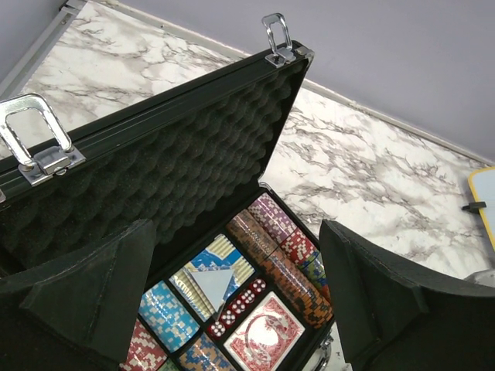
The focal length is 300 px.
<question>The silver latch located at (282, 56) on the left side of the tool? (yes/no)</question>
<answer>no</answer>
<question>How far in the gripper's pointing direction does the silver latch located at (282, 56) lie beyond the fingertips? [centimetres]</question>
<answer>17.1 cm</answer>
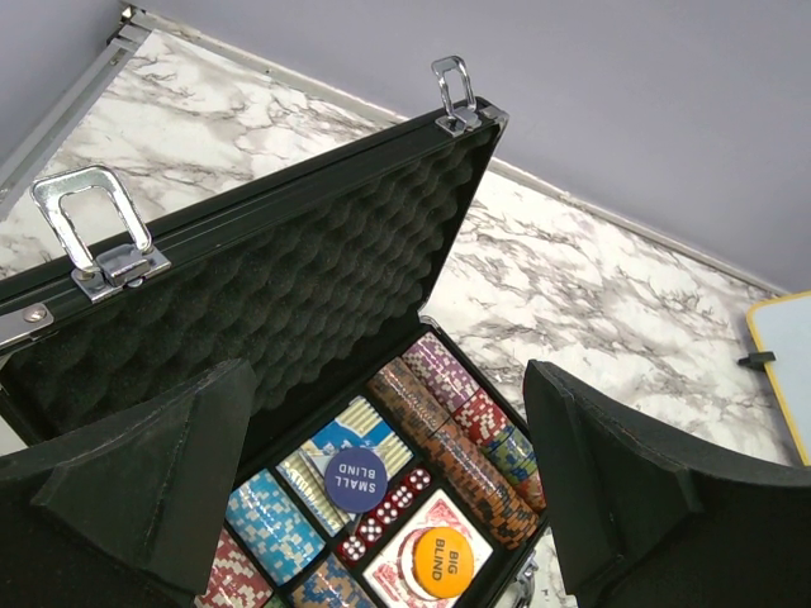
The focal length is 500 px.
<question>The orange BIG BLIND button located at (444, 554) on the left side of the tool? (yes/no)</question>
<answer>no</answer>
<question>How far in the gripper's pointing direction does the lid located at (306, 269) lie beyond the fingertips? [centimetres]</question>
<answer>11.4 cm</answer>
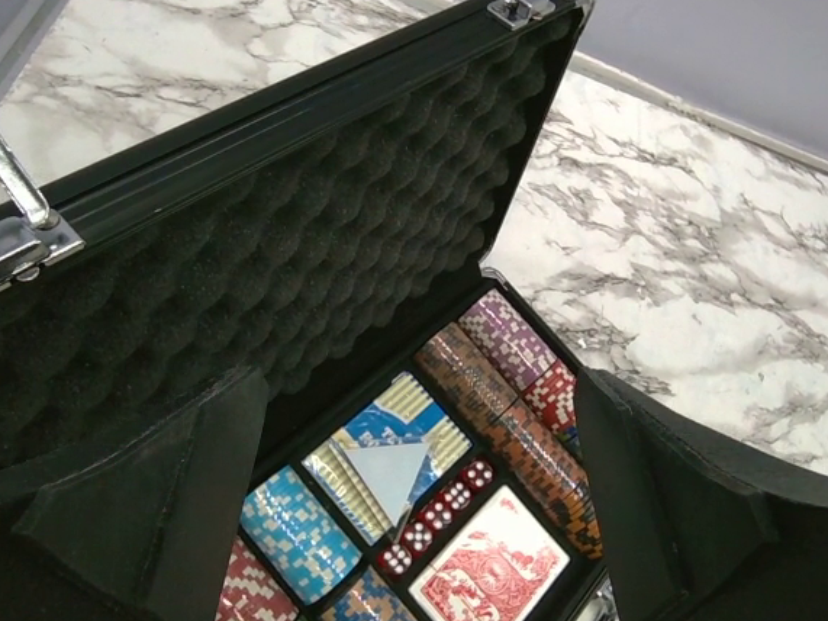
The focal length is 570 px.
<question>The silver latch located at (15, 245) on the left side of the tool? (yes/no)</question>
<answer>yes</answer>
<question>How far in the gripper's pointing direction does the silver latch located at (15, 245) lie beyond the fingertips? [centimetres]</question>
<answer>1.3 cm</answer>
